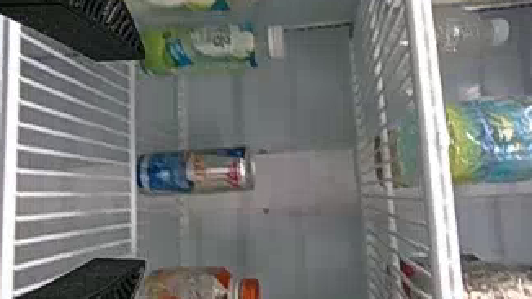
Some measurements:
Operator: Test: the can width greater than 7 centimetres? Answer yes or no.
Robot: No
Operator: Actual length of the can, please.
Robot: 13.5 centimetres
